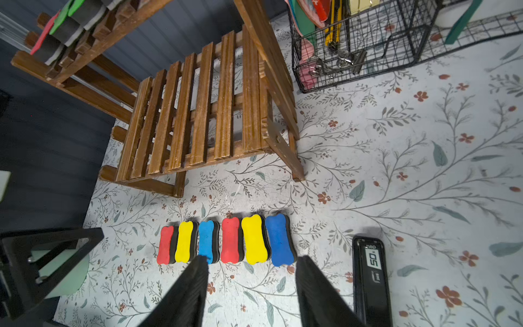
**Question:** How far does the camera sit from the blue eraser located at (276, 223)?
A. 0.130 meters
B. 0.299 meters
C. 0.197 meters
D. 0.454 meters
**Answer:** B

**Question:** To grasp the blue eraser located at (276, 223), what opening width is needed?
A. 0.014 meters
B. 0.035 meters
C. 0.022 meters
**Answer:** B

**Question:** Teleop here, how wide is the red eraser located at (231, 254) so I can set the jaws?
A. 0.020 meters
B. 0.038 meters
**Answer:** B

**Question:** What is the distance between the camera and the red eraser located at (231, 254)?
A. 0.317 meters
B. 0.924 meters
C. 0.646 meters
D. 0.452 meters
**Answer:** A

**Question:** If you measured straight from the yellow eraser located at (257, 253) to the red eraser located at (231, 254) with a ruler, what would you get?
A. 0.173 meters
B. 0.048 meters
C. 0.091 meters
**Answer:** B

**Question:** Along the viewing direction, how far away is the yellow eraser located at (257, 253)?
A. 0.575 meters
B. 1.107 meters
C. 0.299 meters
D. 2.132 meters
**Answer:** C

